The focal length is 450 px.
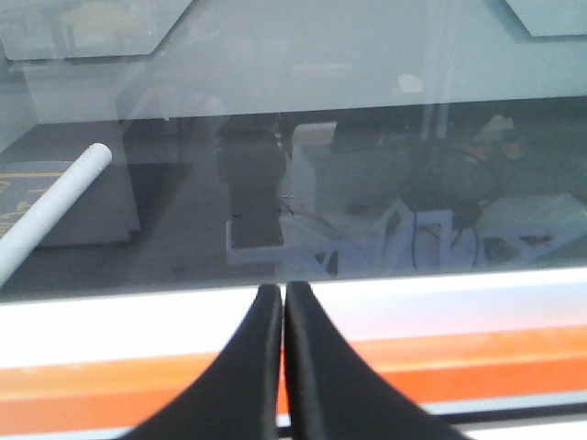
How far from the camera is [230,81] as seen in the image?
0.893m

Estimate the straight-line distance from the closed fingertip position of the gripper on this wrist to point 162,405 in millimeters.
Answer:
142

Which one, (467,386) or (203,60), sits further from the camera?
(203,60)

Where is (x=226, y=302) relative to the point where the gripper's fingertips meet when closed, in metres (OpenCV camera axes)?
(-0.031, 0.026, 0.128)

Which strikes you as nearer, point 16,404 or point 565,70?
point 16,404

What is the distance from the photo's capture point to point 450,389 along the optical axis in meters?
0.226

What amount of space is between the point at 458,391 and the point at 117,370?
0.550 ft

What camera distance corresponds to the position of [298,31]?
0.869 metres

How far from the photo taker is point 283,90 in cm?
89.7

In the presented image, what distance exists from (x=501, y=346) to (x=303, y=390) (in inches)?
7.59

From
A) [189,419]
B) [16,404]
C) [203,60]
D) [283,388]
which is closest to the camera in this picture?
[189,419]

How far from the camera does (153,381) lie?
0.708 ft

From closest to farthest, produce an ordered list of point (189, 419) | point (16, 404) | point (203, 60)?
point (189, 419) → point (16, 404) → point (203, 60)

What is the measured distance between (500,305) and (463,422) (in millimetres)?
67

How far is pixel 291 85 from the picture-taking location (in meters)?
0.895

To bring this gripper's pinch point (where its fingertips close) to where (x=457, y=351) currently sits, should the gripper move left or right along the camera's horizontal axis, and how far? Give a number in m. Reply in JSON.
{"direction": "right", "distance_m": 0.088}

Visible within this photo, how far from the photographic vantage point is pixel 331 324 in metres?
0.092

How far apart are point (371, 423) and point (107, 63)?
3.045ft

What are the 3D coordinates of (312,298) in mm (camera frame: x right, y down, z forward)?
(7, 23, 104)

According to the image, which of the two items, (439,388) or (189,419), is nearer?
(189,419)

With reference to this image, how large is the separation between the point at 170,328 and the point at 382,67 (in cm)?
77.6

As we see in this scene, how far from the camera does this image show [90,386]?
0.215 meters

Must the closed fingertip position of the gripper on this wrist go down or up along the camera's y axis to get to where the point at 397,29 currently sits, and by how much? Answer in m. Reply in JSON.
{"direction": "up", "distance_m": 0.355}

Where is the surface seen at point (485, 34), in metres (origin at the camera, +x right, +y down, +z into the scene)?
(0.396, -0.320, 0.885)

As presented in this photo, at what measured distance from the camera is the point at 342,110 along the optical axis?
89.7 centimetres

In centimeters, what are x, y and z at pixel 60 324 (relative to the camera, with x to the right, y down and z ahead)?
(-11.4, 6.4, 23.4)
